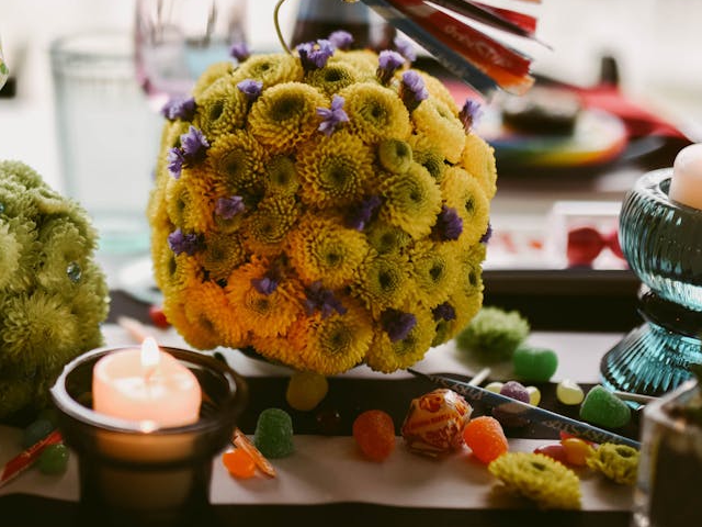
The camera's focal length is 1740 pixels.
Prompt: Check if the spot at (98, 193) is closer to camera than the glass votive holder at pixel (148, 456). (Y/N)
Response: N

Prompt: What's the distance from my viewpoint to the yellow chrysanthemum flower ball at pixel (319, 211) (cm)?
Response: ~70.2 cm

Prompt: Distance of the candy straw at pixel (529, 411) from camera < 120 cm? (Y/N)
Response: Y

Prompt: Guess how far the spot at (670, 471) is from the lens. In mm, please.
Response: ~621 mm

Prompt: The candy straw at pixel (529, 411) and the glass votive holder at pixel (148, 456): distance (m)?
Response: ~0.180 m

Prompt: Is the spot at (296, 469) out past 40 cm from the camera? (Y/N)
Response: Y

